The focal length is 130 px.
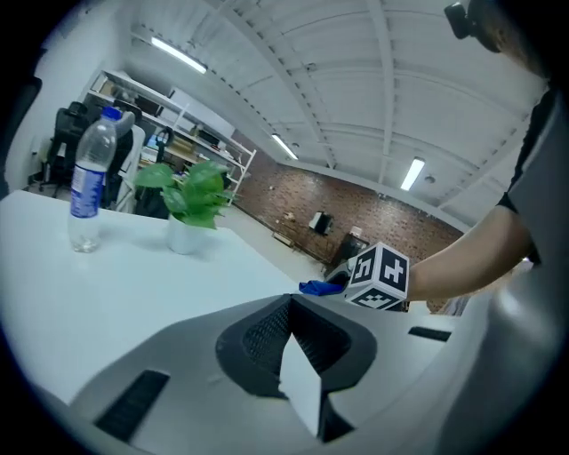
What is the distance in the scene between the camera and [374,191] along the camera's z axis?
11.224 ft

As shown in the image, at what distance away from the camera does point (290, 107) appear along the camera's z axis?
7.835ft

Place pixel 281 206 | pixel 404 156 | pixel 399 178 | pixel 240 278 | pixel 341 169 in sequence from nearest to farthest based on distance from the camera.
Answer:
pixel 240 278, pixel 404 156, pixel 399 178, pixel 341 169, pixel 281 206

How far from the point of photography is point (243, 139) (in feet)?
14.35

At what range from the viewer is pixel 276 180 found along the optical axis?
5.04 metres

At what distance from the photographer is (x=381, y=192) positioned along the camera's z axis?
10.513ft

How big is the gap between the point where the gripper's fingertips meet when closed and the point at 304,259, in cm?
345.9

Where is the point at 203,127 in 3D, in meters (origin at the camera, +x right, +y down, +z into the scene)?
(-1.873, -2.172, 2.308)

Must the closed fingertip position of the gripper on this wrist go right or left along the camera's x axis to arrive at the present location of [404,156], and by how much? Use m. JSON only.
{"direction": "right", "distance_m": 2.396}

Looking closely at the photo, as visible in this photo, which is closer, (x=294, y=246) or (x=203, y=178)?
(x=203, y=178)

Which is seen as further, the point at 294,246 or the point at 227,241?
the point at 294,246

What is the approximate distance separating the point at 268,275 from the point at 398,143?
3169 millimetres

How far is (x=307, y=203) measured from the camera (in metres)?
4.29

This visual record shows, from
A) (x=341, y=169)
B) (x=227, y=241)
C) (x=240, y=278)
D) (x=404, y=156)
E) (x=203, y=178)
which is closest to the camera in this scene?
(x=203, y=178)

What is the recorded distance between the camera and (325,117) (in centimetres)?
226.1

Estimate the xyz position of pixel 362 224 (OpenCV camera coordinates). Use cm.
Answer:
(207.0, -0.6, 341.2)

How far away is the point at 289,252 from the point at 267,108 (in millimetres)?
3679

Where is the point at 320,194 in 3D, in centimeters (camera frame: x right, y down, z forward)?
(106.9, -98.0, 416.9)

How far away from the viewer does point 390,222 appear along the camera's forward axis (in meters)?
3.07

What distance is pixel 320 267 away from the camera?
11.149 feet

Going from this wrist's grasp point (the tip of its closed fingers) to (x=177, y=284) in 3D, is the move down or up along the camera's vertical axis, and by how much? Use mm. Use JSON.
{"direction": "down", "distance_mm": 57}

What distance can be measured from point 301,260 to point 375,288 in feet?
10.50

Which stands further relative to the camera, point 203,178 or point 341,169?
point 341,169

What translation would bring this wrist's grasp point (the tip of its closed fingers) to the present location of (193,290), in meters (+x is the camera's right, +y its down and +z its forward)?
(-0.181, 0.068, 0.093)

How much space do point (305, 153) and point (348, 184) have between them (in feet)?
5.89

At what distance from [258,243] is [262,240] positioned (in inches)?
13.46

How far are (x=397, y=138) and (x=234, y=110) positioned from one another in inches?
155.03
